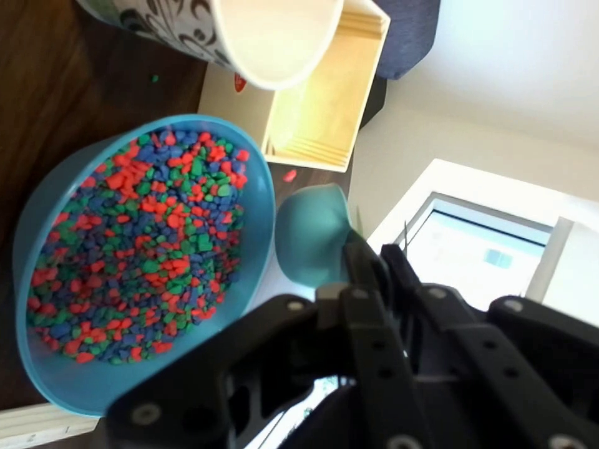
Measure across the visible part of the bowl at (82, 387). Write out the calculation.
True size ≈ 16.1 cm
Edge pixels: (16, 335), (263, 158)
Size in pixels = √((263 - 16)² + (335 - 158)²) = 304 px
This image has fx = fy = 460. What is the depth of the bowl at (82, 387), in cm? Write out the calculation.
Distance from the camera = focal length × true size / size in pixels = 460 × 16.1 / 304 = 24.4 cm
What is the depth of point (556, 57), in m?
1.368
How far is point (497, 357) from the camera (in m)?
0.093
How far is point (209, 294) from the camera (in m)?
0.314
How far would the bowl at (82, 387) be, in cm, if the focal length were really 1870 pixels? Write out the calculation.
Distance from the camera = focal length × true size / size in pixels = 1870 × 16.1 / 304 = 99.0 cm
